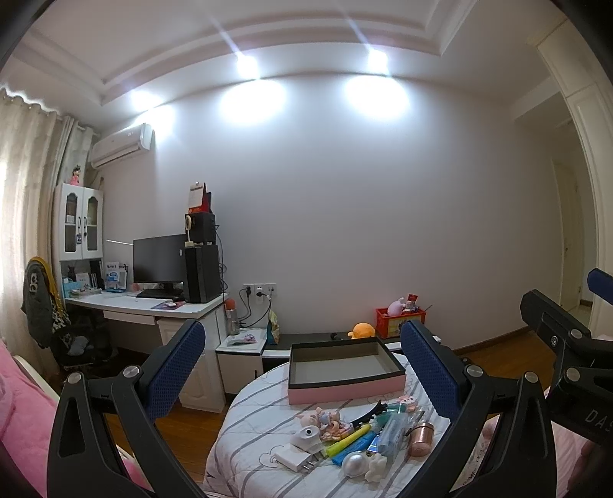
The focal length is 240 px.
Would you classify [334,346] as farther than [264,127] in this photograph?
No

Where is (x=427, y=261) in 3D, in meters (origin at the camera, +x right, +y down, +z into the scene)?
(0.988, 0.071, 1.654)

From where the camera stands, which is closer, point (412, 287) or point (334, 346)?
point (334, 346)

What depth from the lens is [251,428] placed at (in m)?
0.369

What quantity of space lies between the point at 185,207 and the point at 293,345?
4.958 ft

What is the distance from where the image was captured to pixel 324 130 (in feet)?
5.456

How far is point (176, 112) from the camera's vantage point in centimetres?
171.5

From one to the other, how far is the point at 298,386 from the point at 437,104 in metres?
2.389

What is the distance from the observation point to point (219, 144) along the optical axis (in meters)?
1.698

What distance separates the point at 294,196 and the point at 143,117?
1.856 m

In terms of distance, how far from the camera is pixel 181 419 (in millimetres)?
1094

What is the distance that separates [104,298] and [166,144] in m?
1.436

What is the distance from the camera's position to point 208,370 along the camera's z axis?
1209 mm

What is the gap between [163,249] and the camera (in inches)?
61.48

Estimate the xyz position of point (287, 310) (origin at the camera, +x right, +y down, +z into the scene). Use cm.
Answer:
(-9.1, 42.2, 169.6)

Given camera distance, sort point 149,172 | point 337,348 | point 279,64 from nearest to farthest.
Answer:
1. point 337,348
2. point 279,64
3. point 149,172

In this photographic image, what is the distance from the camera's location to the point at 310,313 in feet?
5.545

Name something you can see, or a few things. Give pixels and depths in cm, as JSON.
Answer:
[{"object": "worktop", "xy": [245, 451], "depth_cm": 29.9}]
